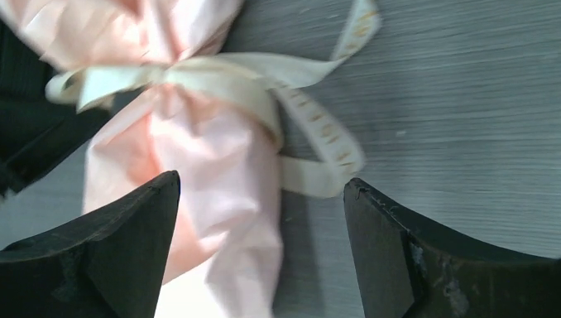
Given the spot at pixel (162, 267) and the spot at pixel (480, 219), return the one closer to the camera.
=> The spot at pixel (162, 267)
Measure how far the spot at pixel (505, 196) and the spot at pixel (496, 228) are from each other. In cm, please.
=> Roughly 2.0 cm
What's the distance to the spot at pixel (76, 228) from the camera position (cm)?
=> Roughly 8.8 cm
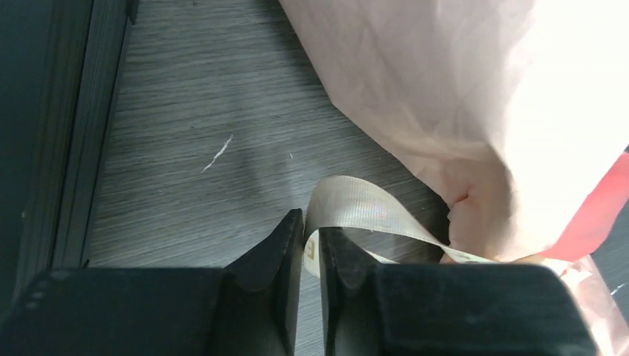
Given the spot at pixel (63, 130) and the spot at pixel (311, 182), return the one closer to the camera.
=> The spot at pixel (63, 130)
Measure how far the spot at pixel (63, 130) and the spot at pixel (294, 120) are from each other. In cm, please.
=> Roughly 11.9 cm
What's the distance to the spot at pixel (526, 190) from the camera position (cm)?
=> Roughly 12.8 cm
